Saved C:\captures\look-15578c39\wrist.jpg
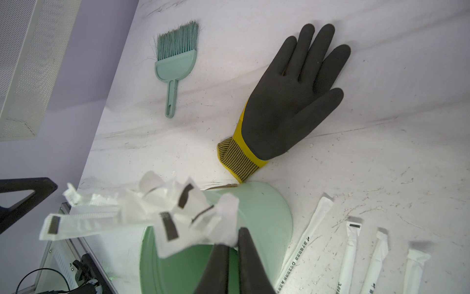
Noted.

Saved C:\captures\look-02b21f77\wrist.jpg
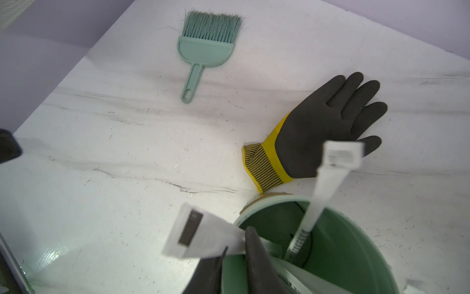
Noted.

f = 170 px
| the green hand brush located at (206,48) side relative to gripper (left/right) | Left. |
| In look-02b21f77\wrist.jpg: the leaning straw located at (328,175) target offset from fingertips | 4.6cm to the right; 3.9cm up; 0.3cm forward. |
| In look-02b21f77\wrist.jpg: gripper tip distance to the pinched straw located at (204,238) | 3.9cm. |
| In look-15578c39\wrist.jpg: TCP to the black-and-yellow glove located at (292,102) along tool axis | 16.9cm. |
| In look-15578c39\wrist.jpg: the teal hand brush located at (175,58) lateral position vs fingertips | 12.8cm to the left. |
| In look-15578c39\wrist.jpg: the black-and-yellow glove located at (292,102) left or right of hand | Right. |
